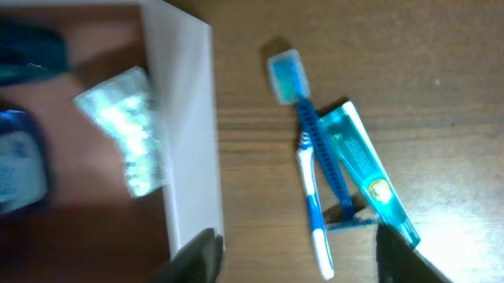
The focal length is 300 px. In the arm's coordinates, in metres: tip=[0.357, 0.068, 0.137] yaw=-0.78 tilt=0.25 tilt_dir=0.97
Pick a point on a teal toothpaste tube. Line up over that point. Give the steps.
Teal toothpaste tube: pixel (341, 123)
Going straight down, the gripper lands at: (294, 144)
Offset right in the picture ~ 0.035 m
Offset up in the picture ~ 0.020 m
Picture right, in the arm's axes = (cos(yaw), sin(yaw)) = (cos(-0.78), sin(-0.78)) = (0.711, -0.703)
Picture up, in the arm's axes = (-sin(yaw), cos(yaw)) = (0.703, 0.711)
Move = offset right * picture right + offset up * picture up = 0.035 * (0.711, -0.703) + 0.020 * (0.703, 0.711) = (0.039, -0.010) m
Target = tip + move = (0.357, 0.068) + (0.039, -0.010) = (0.396, 0.058) m
Length of the move = sqrt(0.039**2 + (-0.010)**2) = 0.040 m
Lined up before moving (within 0.02 m)? 0.040 >= 0.02, so no
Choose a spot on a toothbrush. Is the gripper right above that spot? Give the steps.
Toothbrush: pixel (304, 151)
Going straight down, the gripper lands at: (294, 144)
Offset right in the picture ~ 0.008 m
Offset up in the picture ~ -0.004 m
Picture right, in the arm's axes = (cos(yaw), sin(yaw)) = (cos(-0.78), sin(-0.78)) = (0.711, -0.703)
Picture up, in the arm's axes = (-sin(yaw), cos(yaw)) = (0.703, 0.711)
Move = offset right * picture right + offset up * picture up = 0.008 * (0.711, -0.703) + (-0.004) * (0.703, 0.711) = (0.003, -0.008) m
Target = tip + move = (0.357, 0.068) + (0.003, -0.008) = (0.360, 0.060) m
Length of the move = sqrt(0.003**2 + (-0.008)**2) = 0.009 m
Lined up (within 0.02 m)? 0.009 < 0.02, so yes
